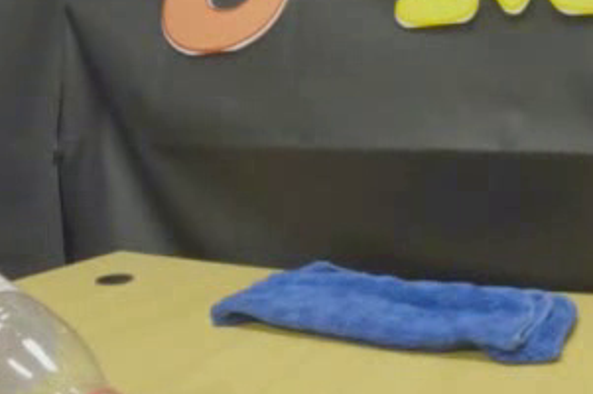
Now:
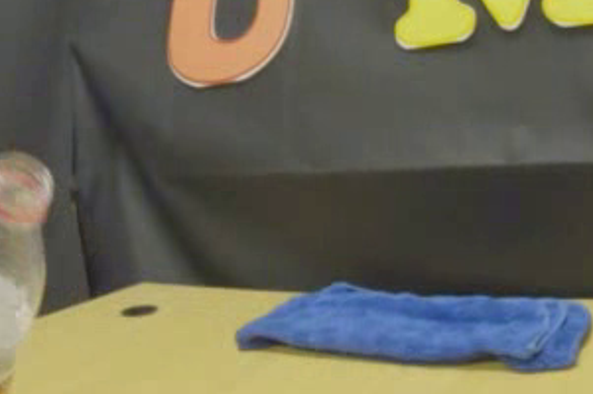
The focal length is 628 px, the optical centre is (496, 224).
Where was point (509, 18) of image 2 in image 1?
[513, 3]
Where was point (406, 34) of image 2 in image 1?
[407, 13]
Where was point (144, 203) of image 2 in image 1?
[127, 170]
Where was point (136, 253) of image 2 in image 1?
[116, 220]
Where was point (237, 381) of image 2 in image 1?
[210, 358]
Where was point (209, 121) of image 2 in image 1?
[200, 89]
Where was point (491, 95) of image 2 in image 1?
[489, 79]
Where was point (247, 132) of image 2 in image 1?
[237, 103]
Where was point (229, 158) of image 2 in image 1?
[217, 130]
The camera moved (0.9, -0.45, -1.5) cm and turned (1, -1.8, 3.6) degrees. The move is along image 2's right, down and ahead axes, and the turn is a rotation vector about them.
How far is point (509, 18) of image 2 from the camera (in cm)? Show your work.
Same point in image 1: (513, 3)
Lens distortion: too large to triangulate
Estimated depth ≈ 72.2 cm
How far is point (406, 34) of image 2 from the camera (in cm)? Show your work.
Same point in image 1: (407, 13)
Lens distortion: too large to triangulate
Estimated depth ≈ 78.4 cm
